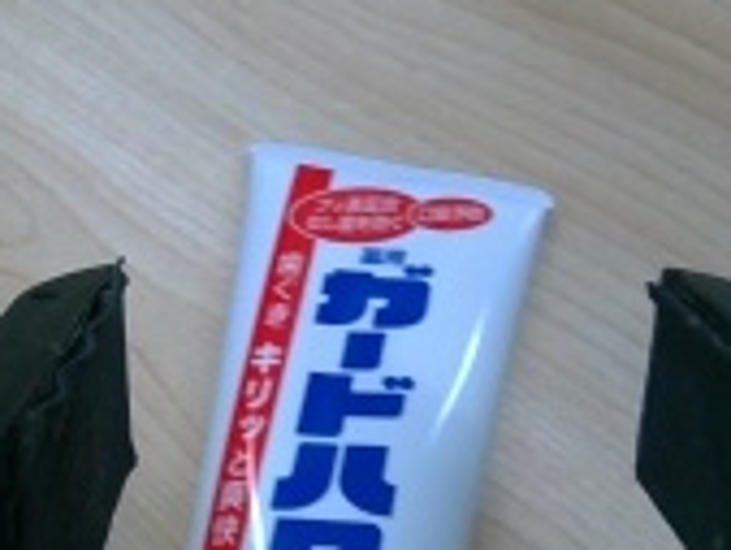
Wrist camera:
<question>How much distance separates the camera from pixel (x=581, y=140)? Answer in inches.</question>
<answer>Approximately 8.0 in.</answer>
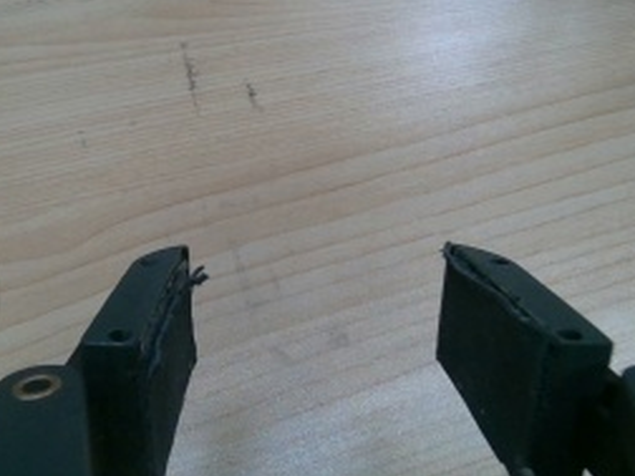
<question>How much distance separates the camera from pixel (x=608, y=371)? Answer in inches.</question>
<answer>Approximately 2.9 in.</answer>
